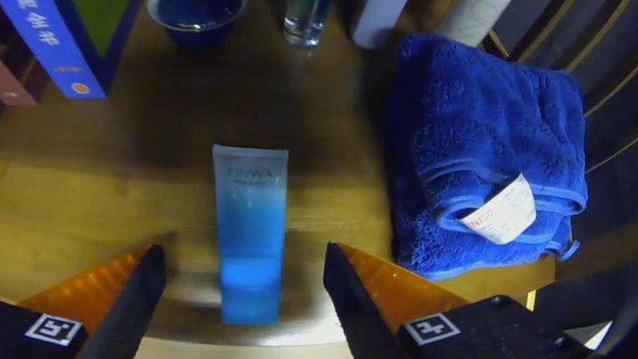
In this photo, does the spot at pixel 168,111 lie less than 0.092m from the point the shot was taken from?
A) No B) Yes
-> A) No
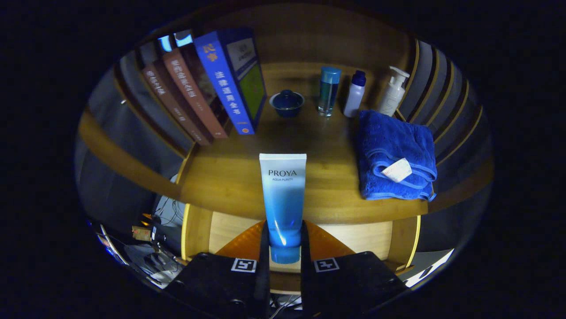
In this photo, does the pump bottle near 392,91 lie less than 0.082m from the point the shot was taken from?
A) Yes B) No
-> B) No
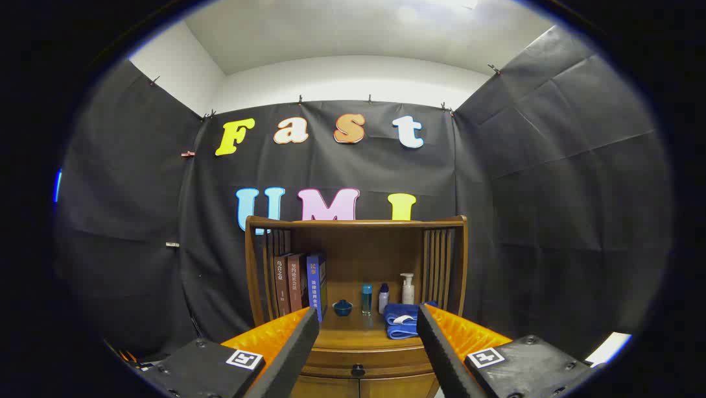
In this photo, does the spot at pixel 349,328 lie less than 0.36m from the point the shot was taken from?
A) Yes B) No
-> B) No
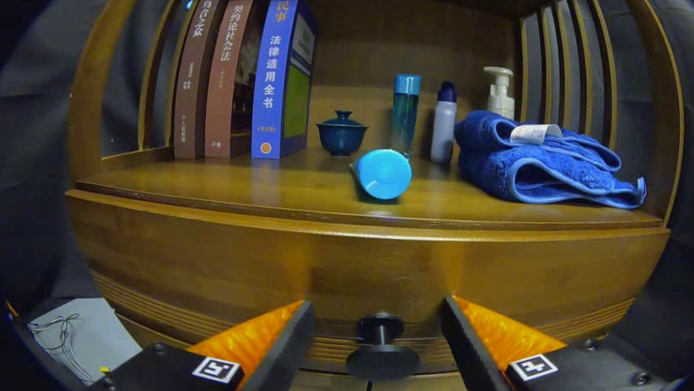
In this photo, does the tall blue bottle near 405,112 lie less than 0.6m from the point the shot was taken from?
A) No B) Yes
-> B) Yes
